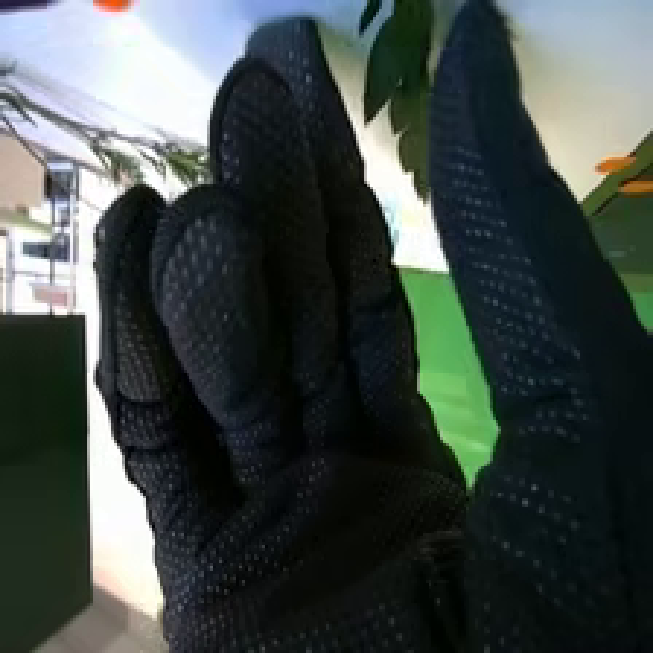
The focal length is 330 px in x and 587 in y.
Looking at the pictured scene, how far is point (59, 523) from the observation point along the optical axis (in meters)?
0.629

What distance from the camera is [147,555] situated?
2670mm

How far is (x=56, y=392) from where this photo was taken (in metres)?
0.622

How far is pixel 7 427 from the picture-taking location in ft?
1.819

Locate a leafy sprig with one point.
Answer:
(129, 147)

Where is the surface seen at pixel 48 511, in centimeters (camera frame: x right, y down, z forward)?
(-52.6, 19.7, 61.1)

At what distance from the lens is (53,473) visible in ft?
2.031

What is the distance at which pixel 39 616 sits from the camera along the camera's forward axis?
60.0cm

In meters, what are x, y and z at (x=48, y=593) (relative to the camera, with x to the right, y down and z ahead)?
(-0.527, 0.283, 0.612)

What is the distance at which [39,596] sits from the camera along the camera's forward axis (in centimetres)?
60.0

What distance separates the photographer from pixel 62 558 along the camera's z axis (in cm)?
63.3
